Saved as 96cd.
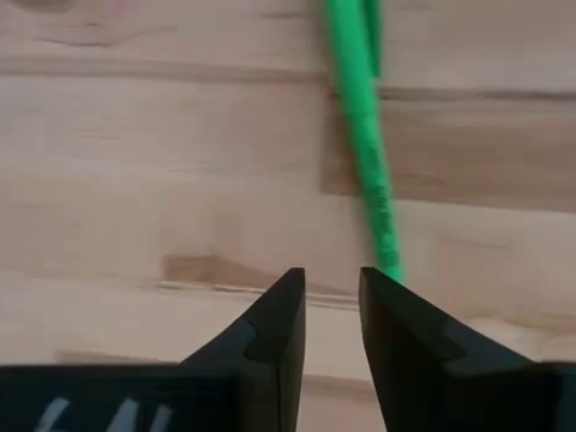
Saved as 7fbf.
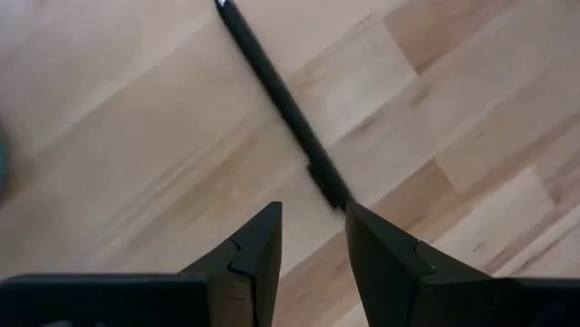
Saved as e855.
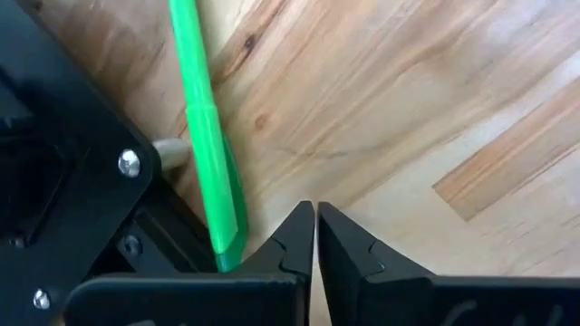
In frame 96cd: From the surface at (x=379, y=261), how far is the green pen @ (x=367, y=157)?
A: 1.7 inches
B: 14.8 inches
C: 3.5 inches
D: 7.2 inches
A
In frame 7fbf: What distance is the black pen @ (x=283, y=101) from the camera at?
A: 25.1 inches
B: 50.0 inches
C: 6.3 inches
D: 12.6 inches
C
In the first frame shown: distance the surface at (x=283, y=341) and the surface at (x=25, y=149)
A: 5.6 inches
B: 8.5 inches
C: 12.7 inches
A
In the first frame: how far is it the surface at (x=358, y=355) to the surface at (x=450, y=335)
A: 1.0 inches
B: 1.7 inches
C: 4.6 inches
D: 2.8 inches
C
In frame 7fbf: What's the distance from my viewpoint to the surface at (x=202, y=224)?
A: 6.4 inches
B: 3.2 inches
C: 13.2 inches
A
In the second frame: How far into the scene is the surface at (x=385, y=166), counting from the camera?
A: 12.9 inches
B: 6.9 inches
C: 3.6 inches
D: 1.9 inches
B
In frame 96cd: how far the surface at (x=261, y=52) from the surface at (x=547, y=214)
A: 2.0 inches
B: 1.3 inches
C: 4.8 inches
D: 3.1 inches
C
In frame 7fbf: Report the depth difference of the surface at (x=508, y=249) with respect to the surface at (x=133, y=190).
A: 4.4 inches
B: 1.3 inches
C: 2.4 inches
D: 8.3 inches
B
